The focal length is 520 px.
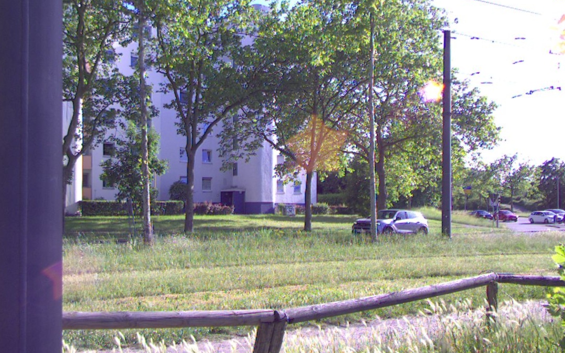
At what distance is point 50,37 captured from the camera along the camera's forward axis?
6.25ft

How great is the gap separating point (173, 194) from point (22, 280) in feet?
132

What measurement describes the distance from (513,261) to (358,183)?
36960 millimetres

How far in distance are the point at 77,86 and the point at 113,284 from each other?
14698mm

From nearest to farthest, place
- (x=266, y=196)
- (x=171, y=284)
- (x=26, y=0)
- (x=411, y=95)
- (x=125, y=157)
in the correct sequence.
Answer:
1. (x=26, y=0)
2. (x=171, y=284)
3. (x=411, y=95)
4. (x=125, y=157)
5. (x=266, y=196)

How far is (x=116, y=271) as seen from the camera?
31.1ft

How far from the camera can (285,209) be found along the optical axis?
4749cm

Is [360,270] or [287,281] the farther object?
[360,270]

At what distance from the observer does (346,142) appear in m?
40.9

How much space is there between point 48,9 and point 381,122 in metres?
38.3

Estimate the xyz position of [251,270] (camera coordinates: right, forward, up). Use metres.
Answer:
(-0.61, 9.70, -1.71)

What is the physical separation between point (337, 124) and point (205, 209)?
50.0ft

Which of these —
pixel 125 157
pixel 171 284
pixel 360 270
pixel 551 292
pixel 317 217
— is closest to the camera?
pixel 551 292

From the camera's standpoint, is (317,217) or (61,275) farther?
(317,217)

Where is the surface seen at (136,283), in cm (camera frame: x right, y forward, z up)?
(-233, 797, -165)

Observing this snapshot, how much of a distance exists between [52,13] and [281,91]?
2669 cm

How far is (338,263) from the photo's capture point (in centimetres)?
1112

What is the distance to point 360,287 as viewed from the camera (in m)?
8.52

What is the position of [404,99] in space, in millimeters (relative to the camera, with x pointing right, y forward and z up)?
(6884, 30882, 4244)

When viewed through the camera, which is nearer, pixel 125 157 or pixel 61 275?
pixel 61 275

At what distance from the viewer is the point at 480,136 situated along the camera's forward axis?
33717 mm

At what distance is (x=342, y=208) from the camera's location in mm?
58690

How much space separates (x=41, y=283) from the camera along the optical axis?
7.47 meters
